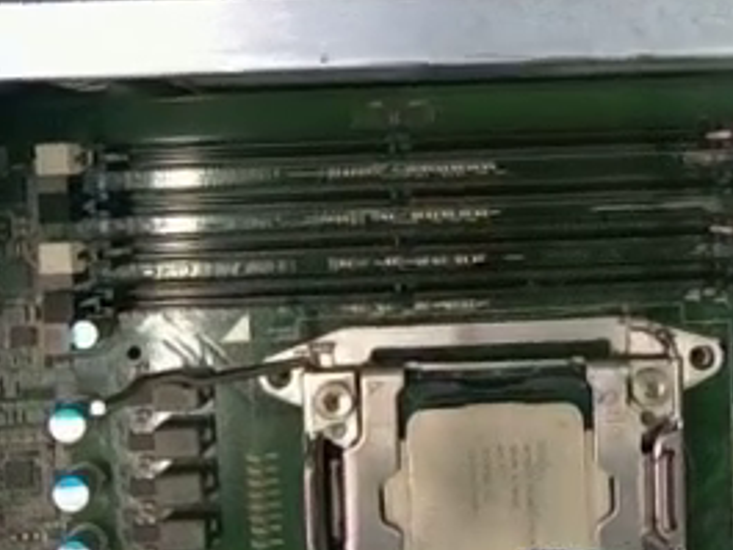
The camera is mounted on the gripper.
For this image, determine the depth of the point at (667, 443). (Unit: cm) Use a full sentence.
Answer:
The point at (667, 443) lies at roughly 24.3 cm from the camera.
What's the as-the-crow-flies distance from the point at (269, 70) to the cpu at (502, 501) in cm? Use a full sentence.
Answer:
Taking depth into account, the point at (269, 70) and the cpu at (502, 501) are 16.8 cm apart.
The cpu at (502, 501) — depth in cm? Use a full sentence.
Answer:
The camera sees the cpu at (502, 501) at a depth of 24.5 cm.
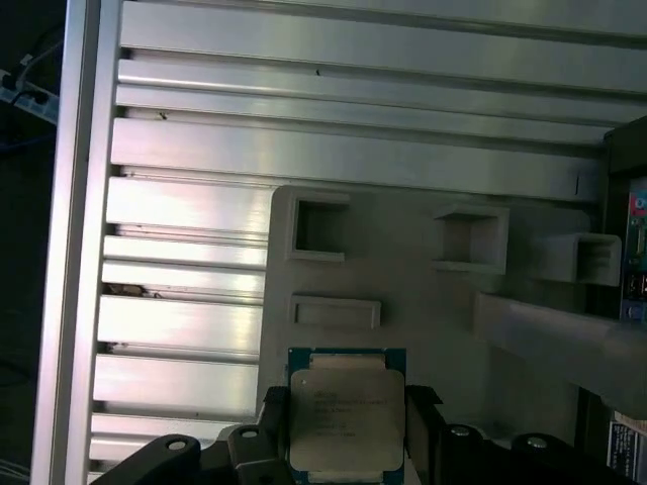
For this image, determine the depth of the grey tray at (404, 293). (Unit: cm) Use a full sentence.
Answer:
The grey tray at (404, 293) lies at roughly 26.4 cm from the camera.
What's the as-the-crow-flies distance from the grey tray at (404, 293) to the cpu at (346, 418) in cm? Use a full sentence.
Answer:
Taking depth into account, the grey tray at (404, 293) and the cpu at (346, 418) are 13.0 cm apart.
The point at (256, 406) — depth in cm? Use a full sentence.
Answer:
The camera sees the point at (256, 406) at a depth of 26.4 cm.
